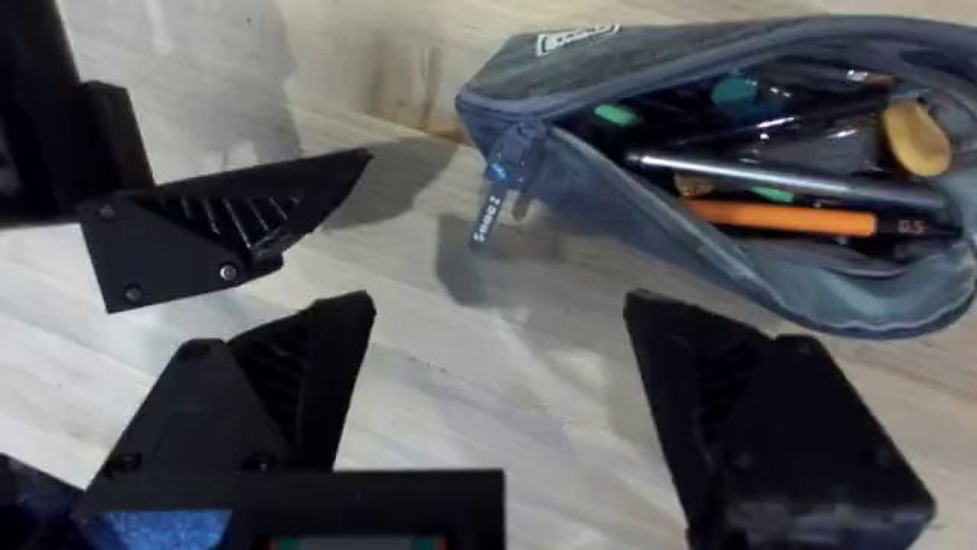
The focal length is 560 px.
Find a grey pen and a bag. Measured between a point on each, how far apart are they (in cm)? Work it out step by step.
Grey pen: at (904, 196), depth ≈ 23.7 cm
Bag: at (846, 292), depth ≈ 22.1 cm
Offset across the image ≈ 5.3 cm
Depth offset = 23.7 − 22.1 = 1.6 cm
Distance = √(offset across the image² + depth offset²) = √(5.3² + 1.6²) = 5.5 cm
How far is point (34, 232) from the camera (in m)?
0.403
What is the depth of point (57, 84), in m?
0.195
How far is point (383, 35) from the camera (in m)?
0.310
